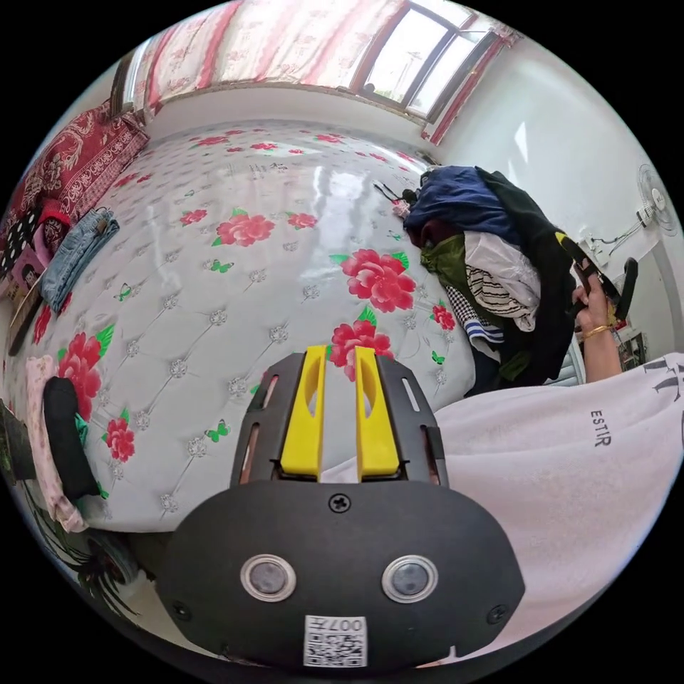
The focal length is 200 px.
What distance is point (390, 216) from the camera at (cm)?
60.2 centimetres.
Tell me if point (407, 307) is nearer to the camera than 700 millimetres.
Yes.
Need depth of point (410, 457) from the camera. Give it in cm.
6.3 centimetres.
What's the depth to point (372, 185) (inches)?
26.9 inches.
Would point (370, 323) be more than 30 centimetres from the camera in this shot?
Yes.
